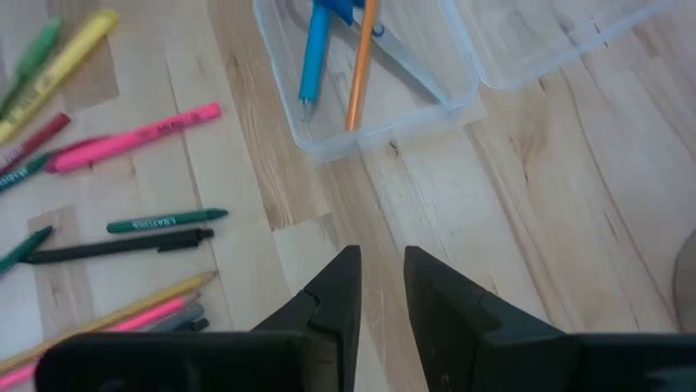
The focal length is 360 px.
The scene depth at the pink marker near <137, 138> is 266 mm.
To line the gripper up with the orange pencil near <361, 65>, it needs to move 2 mm left.
Right now, the blue pen near <315, 49> is 204 mm from the gripper tips.
Aligning the TCP with the pink marker near <137, 138> requires a shift to the left.
